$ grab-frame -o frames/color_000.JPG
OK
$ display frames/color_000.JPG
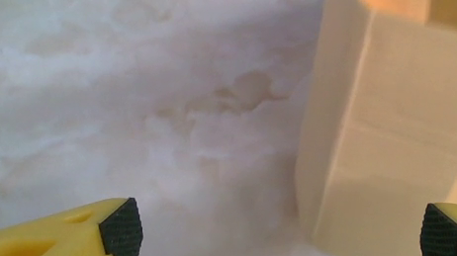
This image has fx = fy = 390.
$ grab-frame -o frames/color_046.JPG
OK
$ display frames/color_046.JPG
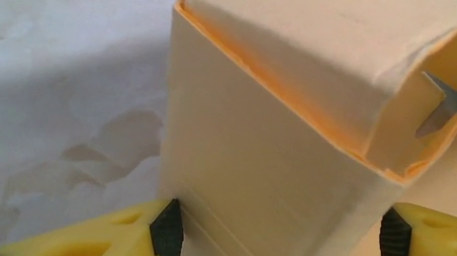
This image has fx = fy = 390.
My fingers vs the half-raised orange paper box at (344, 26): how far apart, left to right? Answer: 0.9 cm right or so.
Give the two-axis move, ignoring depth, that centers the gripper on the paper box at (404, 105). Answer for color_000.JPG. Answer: Jog 3.5 cm right and 1.6 cm up.
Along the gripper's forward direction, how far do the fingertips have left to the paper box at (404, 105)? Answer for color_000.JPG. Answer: 2.8 cm forward.
